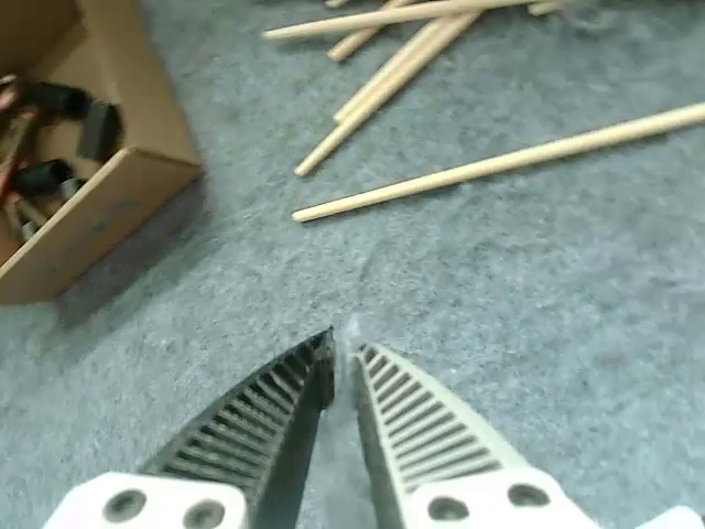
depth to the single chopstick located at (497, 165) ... 0.21 m
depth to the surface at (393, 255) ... 0.23 m
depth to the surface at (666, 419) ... 0.18 m
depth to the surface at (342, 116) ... 0.23 m
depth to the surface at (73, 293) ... 0.32 m
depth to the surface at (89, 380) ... 0.31 m
